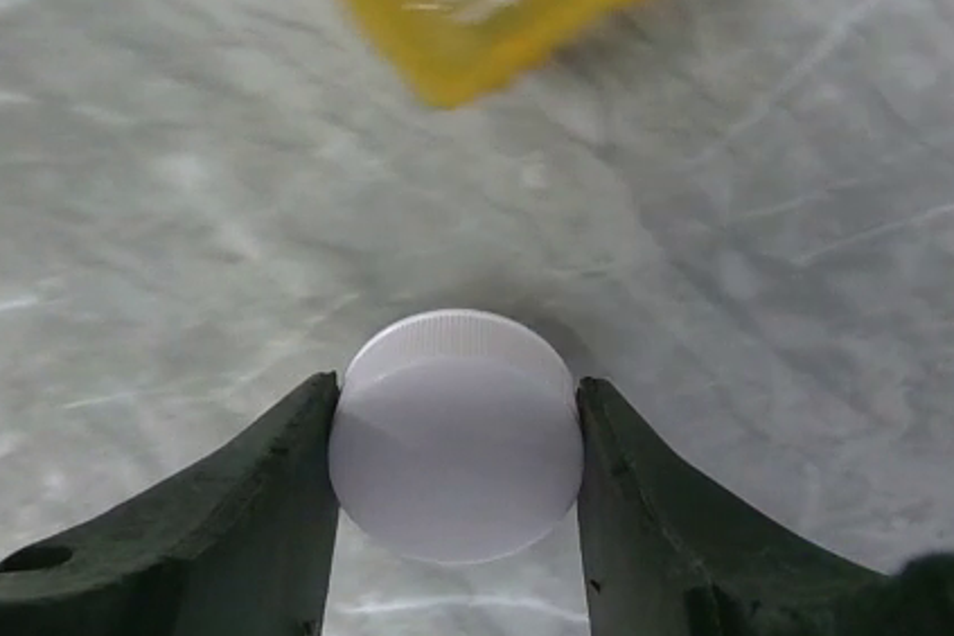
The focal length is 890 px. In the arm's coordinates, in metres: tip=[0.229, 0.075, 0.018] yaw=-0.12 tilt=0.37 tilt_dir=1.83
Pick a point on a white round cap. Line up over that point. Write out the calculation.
White round cap: pixel (456, 445)
Going straight down, the gripper lands at: (459, 391)
Gap right in the picture ≈ 0.003 m
Gap up in the picture ≈ 0.003 m
Picture right, in the arm's axes = (cos(yaw), sin(yaw)) = (cos(-0.12), sin(-0.12)) = (0.993, -0.120)
Picture up, in the arm's axes = (-sin(yaw), cos(yaw)) = (0.120, 0.993)
Move = gap right · picture right + gap up · picture up = 0.003 · (0.993, -0.120) + 0.003 · (0.120, 0.993) = (0.003, 0.003) m
Target = tip + move = (0.229, 0.075) + (0.003, 0.003) = (0.232, 0.078) m
Distance to move = √(0.003² + 0.003²) = 0.004 m
Lined up before moving (within 0.02 m)? 0.004 < 0.02, so yes
